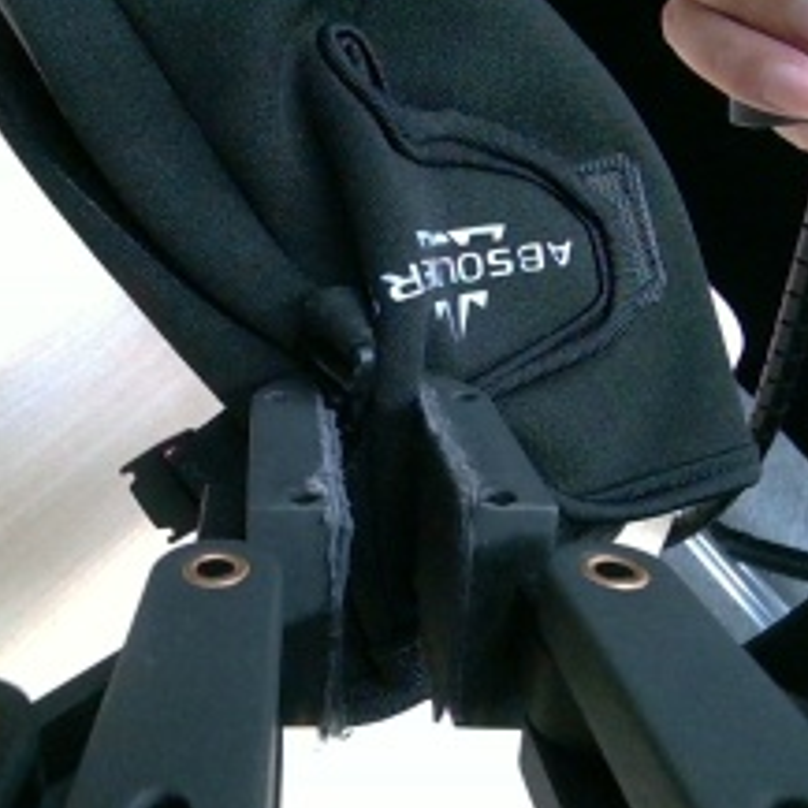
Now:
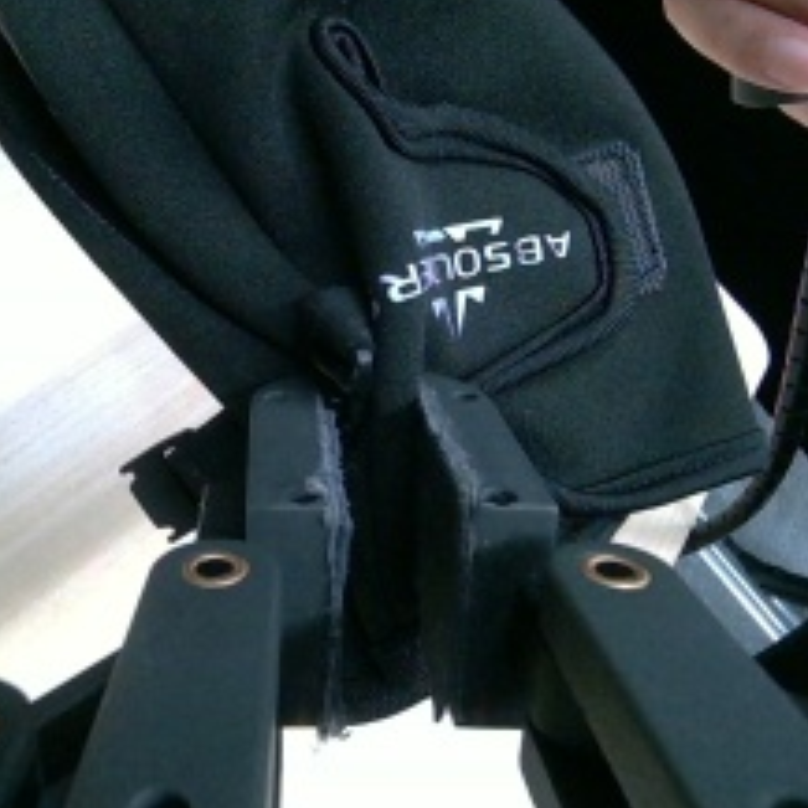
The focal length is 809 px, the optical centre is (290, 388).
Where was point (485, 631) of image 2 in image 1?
on the gripper
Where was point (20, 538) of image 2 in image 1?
out of view
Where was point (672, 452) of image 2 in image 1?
moved
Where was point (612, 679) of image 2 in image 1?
on the gripper
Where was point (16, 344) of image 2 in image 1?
out of view
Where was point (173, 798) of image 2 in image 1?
on the gripper
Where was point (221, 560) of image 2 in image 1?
on the gripper
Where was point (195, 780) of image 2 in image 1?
on the gripper
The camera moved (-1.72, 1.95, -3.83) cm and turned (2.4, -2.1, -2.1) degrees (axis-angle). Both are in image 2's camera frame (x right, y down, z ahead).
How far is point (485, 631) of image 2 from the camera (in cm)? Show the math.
Match in image 1: it moves with the camera, so can't triangulate
Depth by eye ≈ 7.9 cm
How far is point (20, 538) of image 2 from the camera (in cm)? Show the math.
Match in image 1: out of view, so can't triangulate
Depth by eye ≈ 23.2 cm
